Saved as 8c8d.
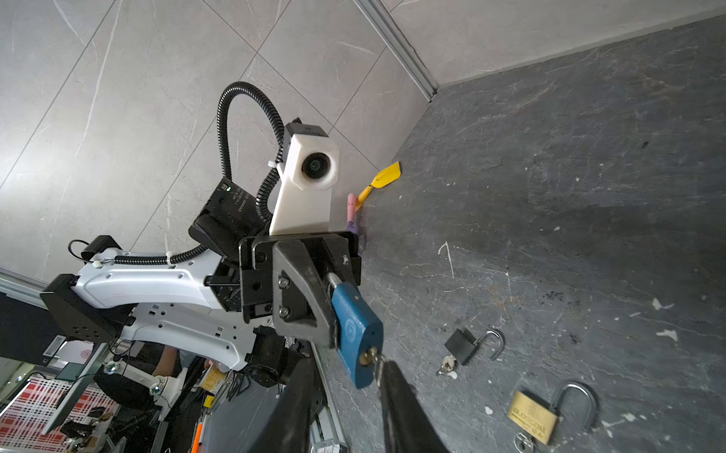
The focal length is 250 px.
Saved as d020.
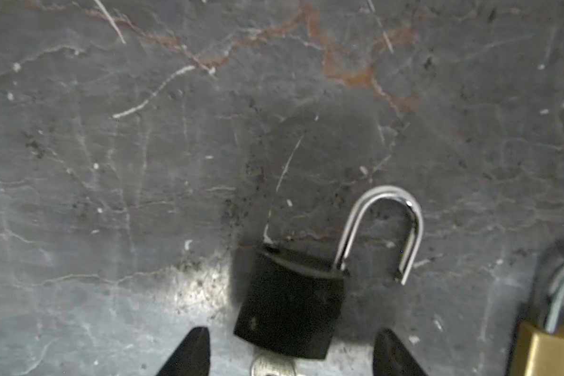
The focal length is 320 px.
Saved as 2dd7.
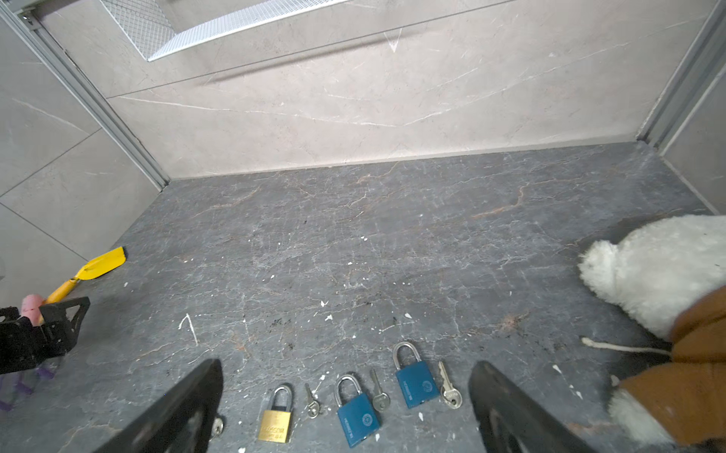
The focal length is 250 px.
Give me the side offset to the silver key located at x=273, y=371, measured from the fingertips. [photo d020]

left by 0.5 centimeters

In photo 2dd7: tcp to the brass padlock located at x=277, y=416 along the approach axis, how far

approx. 11.0 centimeters

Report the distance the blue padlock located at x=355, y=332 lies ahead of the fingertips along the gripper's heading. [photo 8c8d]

approx. 2.6 centimeters

